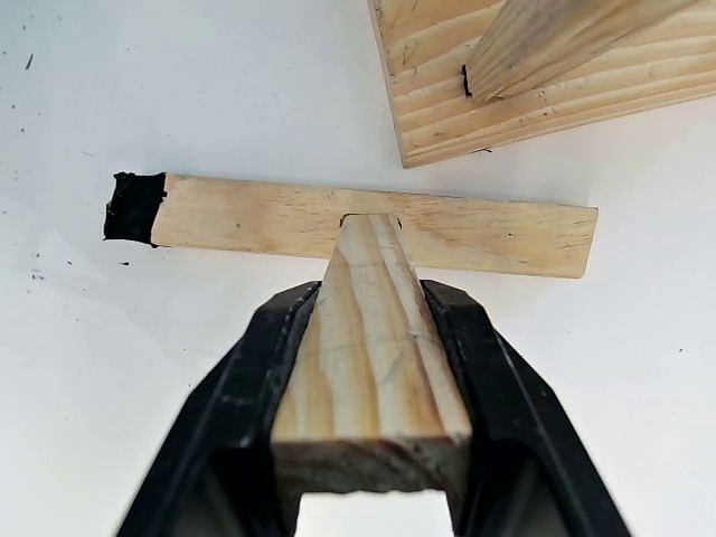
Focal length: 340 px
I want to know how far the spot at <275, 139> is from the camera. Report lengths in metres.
Approximately 0.170 m
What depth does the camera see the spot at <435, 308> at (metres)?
Approximately 0.076 m
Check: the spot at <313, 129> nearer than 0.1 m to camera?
No
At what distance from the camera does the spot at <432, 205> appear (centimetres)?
Approximately 15.7 cm
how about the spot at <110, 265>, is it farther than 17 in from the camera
No
